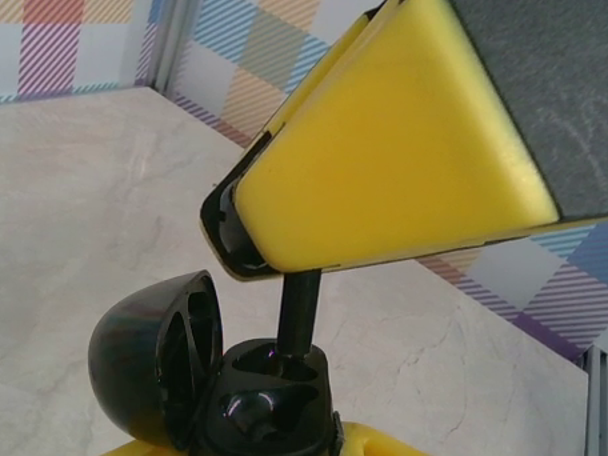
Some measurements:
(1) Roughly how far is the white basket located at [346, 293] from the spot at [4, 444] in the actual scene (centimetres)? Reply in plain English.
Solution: I can't answer that: there isn't a white basket in the photo.
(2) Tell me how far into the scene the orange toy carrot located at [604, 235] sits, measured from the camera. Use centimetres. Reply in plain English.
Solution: This image doesn't seem to have an orange toy carrot in it.
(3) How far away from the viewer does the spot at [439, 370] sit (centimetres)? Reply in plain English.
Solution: 51.1 cm.
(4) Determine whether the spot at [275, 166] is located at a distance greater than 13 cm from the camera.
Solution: no
